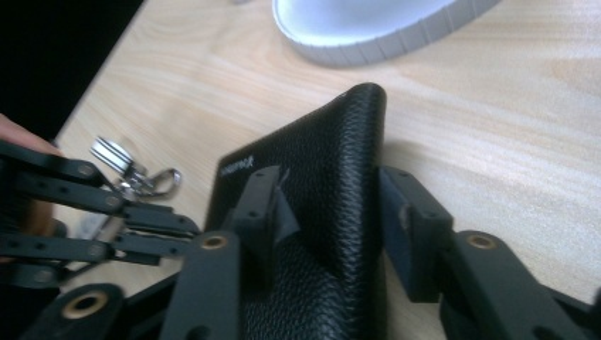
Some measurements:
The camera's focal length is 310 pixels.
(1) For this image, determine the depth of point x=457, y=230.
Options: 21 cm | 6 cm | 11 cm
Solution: 11 cm
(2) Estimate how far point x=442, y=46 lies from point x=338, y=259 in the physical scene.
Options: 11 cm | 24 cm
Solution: 11 cm
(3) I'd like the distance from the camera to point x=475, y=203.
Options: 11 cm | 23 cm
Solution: 11 cm
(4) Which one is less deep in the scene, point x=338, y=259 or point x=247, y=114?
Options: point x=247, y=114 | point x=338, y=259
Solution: point x=338, y=259
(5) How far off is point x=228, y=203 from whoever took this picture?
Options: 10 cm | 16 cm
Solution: 16 cm
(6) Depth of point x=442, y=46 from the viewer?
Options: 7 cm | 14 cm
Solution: 14 cm
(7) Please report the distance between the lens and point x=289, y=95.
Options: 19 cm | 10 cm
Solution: 19 cm
